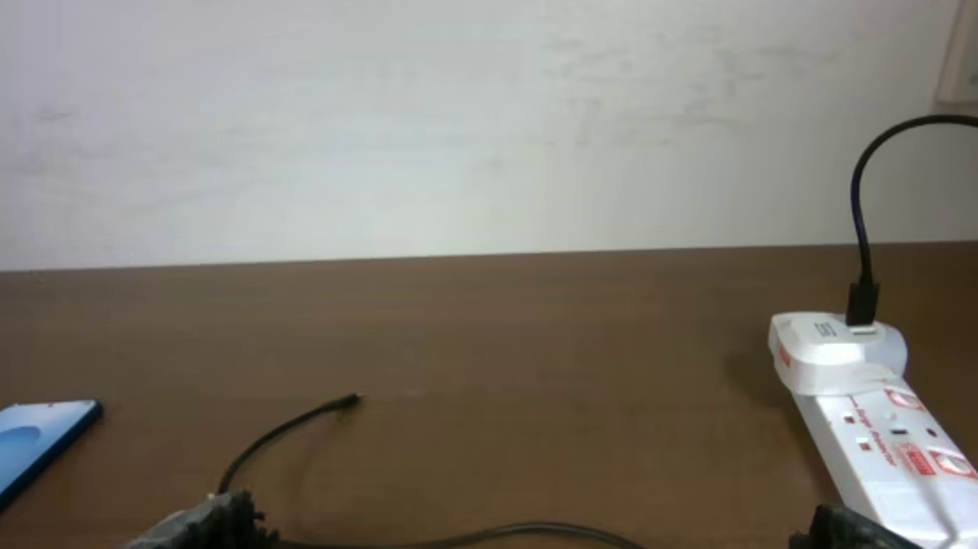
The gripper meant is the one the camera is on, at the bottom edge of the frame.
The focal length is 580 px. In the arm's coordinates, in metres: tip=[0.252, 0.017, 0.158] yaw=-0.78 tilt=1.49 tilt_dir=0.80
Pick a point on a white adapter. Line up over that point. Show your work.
White adapter: at (904, 475)
Spot straight below the gripper: below the image
Offset right in the image ≈ 0.176 m
Offset up in the image ≈ 0.149 m
Image right, in the arm's axes = (cos(yaw), sin(yaw)) = (cos(-0.78), sin(-0.78)) = (0.711, -0.703)
Image up, in the arm's axes = (-sin(yaw), cos(yaw)) = (0.703, 0.711)
Move = offset right × image right + offset up × image up = 0.176 × (0.711, -0.703) + 0.149 × (0.703, 0.711) = (0.230, -0.018) m
Goal = tip + move = (0.252, 0.017) + (0.230, -0.018) = (0.482, -0.001) m
Length of the move = √(0.230² + (-0.018)²) = 0.231 m
Lined up before moving (within 0.02 m)? 0.231 ≥ 0.02, so no
